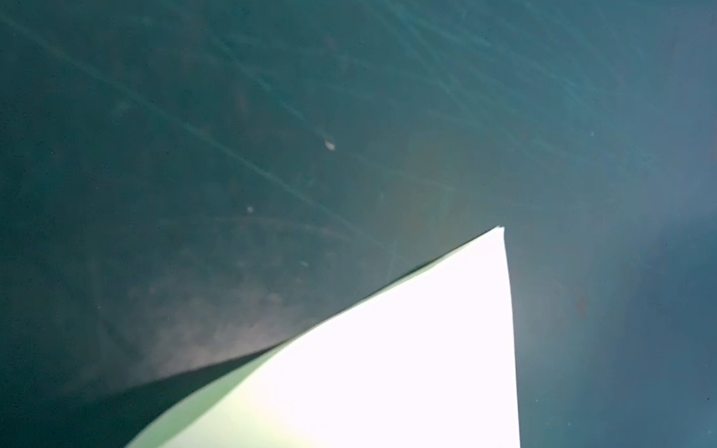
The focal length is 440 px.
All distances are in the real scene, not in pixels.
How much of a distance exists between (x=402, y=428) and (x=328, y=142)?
0.194 ft

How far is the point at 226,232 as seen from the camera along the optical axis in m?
0.07

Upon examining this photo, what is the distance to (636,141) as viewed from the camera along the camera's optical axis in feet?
0.50

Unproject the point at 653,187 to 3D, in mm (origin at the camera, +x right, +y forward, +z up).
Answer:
(115, 167, 13)

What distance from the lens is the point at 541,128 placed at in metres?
0.12

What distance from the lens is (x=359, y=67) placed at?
79mm

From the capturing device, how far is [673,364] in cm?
21.5

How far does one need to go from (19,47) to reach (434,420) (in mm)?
95

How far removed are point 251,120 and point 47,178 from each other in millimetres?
27

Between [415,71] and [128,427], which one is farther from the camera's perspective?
[415,71]

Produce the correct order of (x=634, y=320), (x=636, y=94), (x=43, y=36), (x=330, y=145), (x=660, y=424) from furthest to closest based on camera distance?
(x=660, y=424), (x=634, y=320), (x=636, y=94), (x=330, y=145), (x=43, y=36)

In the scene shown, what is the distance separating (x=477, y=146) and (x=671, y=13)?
0.11 metres

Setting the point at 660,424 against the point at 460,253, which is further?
the point at 660,424

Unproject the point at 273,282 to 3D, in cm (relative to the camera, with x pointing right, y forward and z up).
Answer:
(-1.4, 7.3, -0.9)

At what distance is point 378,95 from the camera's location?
8.3cm

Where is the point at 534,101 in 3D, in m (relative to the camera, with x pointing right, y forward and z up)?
(0.045, 0.113, 0.028)

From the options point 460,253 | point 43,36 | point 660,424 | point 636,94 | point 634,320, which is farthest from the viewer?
point 660,424

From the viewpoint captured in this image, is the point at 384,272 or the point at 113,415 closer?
the point at 113,415

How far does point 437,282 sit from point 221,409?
2.01 inches

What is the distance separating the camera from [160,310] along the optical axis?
6.2cm

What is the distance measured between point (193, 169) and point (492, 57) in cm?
7.0

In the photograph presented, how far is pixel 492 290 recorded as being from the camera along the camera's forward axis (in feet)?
0.36

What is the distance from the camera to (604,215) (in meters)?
0.14
